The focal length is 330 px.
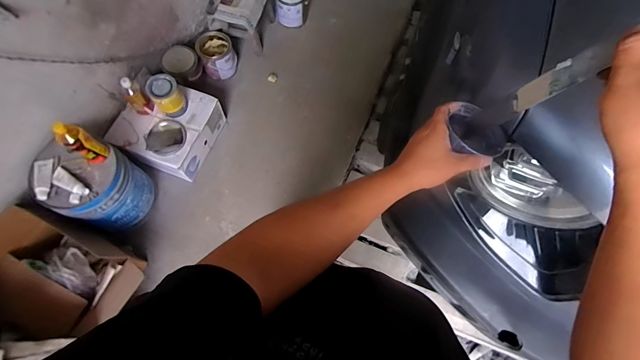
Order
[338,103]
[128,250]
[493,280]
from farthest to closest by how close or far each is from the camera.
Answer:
[338,103] > [128,250] > [493,280]

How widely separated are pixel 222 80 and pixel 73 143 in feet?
2.44

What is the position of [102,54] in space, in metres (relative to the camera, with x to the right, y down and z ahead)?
(-0.752, -0.433, 1.126)

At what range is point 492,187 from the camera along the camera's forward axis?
24.30 inches

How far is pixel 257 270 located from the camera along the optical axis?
301mm

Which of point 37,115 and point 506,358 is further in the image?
point 506,358

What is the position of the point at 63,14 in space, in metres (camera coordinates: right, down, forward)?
(-0.746, -0.481, 0.947)

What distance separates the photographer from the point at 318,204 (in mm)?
369

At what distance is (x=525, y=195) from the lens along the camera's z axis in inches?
23.35

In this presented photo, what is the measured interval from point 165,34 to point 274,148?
2.221ft

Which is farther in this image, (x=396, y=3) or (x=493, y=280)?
(x=396, y=3)

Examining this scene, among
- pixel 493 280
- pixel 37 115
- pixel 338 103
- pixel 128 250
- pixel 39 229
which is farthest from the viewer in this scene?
pixel 338 103

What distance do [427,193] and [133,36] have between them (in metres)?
1.21

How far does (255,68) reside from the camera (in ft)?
5.20

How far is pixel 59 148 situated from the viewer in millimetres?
1033

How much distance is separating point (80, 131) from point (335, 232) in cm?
93.3

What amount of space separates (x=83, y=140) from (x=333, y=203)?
91.1 cm

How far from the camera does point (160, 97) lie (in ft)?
3.88

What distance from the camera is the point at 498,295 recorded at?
0.75 m

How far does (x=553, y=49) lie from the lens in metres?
0.43

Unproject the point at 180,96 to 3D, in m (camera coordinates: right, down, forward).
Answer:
(-0.537, -0.323, 1.259)

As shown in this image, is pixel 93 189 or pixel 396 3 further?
pixel 396 3
